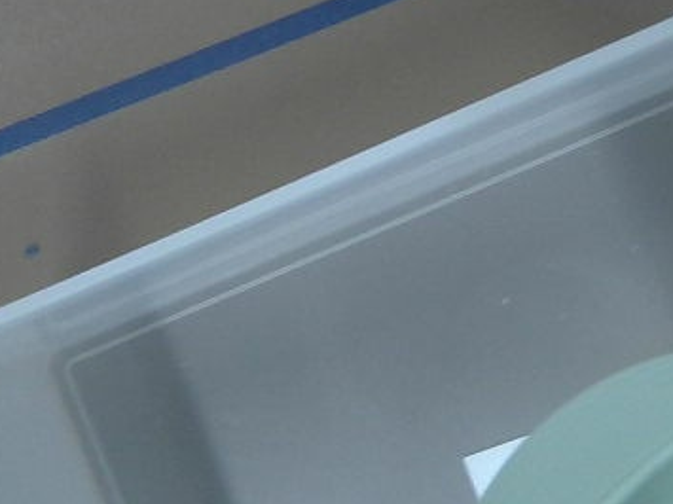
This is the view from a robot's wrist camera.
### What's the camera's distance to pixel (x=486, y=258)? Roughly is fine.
32 cm

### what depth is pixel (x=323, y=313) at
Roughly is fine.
33 cm

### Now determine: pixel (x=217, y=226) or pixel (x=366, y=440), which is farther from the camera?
Pixel (x=366, y=440)

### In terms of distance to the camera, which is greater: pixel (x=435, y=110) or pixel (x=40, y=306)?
Pixel (x=435, y=110)

